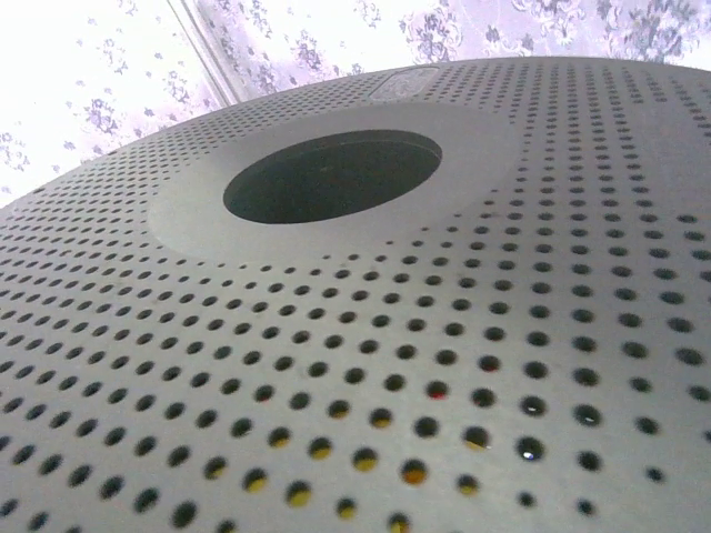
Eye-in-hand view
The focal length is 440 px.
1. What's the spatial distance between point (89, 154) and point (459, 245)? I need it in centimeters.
65.0 centimeters
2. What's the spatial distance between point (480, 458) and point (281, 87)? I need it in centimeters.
63.9 centimeters
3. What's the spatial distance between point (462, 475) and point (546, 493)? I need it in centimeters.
0.8 centimeters
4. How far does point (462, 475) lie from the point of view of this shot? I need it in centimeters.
4.4 centimeters
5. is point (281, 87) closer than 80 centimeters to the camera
yes
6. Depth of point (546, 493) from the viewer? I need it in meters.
0.040 meters
